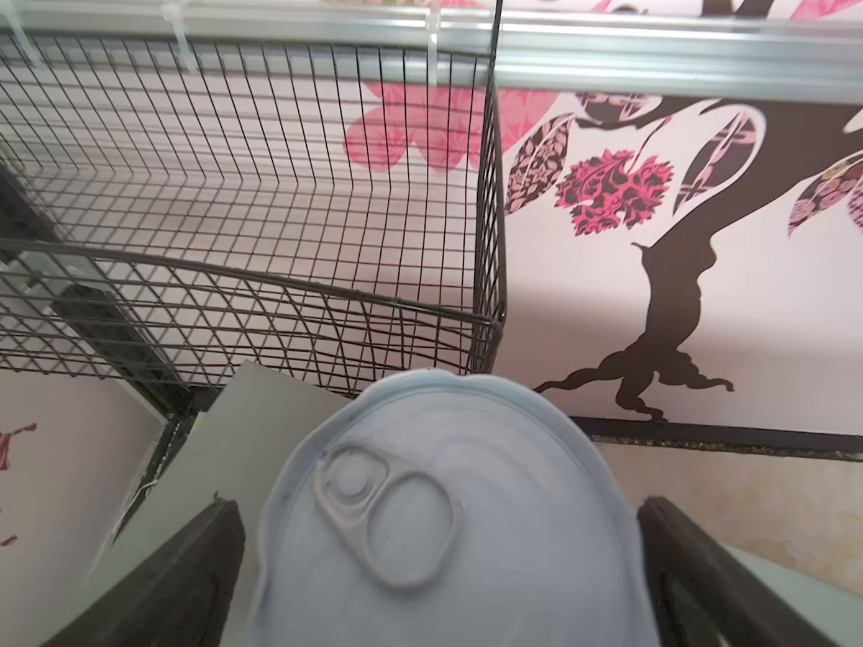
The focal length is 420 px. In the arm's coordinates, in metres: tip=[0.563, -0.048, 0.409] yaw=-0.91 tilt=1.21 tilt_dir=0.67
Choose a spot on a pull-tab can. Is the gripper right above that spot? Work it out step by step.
Pull-tab can: at (508, 449)
Going straight down, the gripper lands at: (430, 528)
Error right in the image ≈ 0.017 m
Error up in the image ≈ 0.011 m
Image right, in the arm's axes = (cos(yaw), sin(yaw)) = (cos(-0.91), sin(-0.91)) = (0.614, -0.790)
Image up, in the arm's axes = (-sin(yaw), cos(yaw)) = (0.790, 0.614)
Move = error right × image right + error up × image up = 0.017 × (0.614, -0.790) + 0.011 × (0.790, 0.614) = (0.019, -0.007) m
Target = tip + move = (0.563, -0.048) + (0.019, -0.007) = (0.582, -0.055) m
Distance to move = √(0.019² + (-0.007)²) = 0.02025 m
Lined up (within 0.02 m)? 0.02025 ≥ 0.02, so no
